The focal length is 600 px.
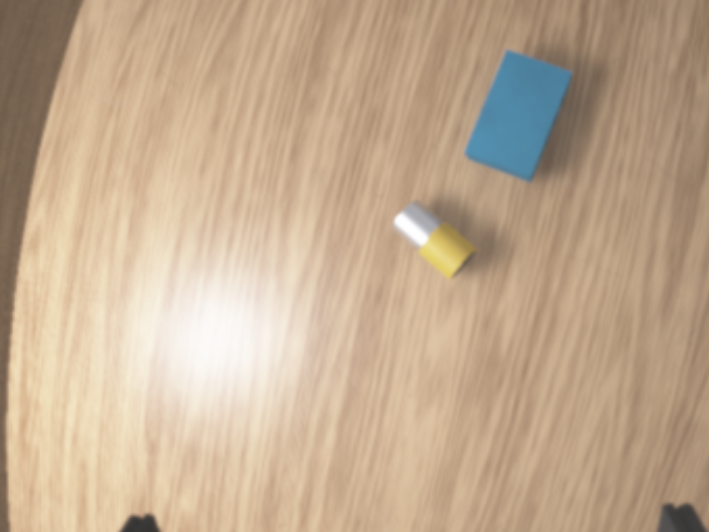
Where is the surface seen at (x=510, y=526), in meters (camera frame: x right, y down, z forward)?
(0.103, 0.180, 0.373)

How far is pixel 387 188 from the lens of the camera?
401 mm

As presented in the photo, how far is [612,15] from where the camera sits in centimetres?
35.5

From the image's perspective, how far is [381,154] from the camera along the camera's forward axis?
0.403 meters

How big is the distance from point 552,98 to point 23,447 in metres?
0.558

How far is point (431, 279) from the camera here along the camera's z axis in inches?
15.41

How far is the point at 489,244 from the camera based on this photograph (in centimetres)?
38.0

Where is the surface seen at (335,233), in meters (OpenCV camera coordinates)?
(-0.013, -0.022, 0.412)

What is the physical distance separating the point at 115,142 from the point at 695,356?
475 millimetres

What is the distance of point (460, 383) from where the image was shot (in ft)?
1.262

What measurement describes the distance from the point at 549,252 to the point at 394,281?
10.5 centimetres

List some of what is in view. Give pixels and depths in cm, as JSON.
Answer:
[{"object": "block", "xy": [518, 115], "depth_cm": 35.1}, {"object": "battery", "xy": [433, 240], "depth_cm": 36.5}]

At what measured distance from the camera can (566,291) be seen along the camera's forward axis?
1.194ft

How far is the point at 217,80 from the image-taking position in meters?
0.445
